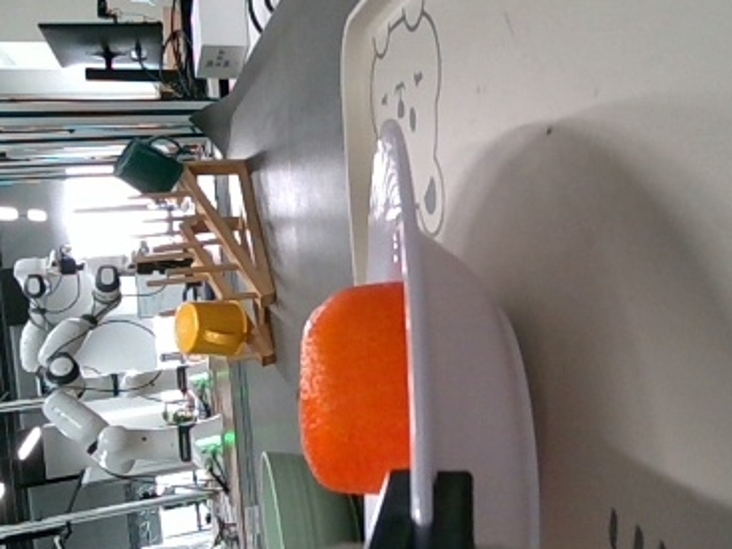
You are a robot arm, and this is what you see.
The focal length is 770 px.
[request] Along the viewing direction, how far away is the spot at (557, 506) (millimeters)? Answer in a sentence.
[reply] Along the camera's viewing axis, the spot at (557, 506) is 220 mm out.
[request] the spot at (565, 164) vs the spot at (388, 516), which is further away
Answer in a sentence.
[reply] In this photo, of the spot at (565, 164) and the spot at (388, 516), the more distant one is the spot at (565, 164).
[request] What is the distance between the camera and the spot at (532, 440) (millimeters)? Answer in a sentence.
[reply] Along the camera's viewing axis, the spot at (532, 440) is 177 mm out.
